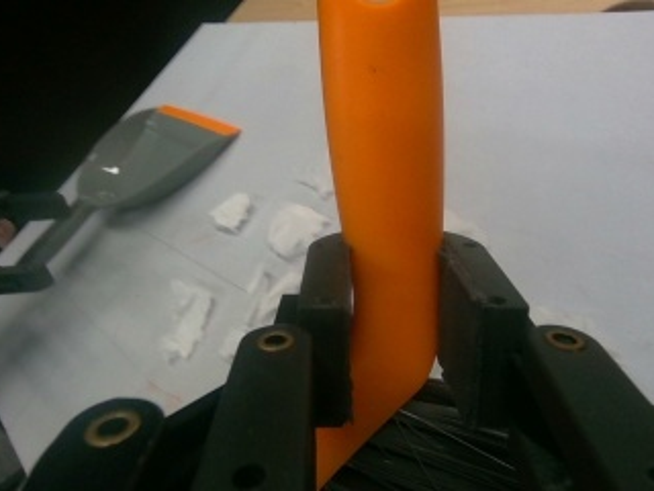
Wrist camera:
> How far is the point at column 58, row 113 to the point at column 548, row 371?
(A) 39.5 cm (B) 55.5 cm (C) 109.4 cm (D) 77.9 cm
D
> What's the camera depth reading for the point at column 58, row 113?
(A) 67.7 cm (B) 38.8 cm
A
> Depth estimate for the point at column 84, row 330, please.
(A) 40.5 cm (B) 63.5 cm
A
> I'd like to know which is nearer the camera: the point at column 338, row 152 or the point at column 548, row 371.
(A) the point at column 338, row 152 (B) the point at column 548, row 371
B
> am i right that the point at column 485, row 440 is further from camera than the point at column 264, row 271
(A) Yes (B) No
B
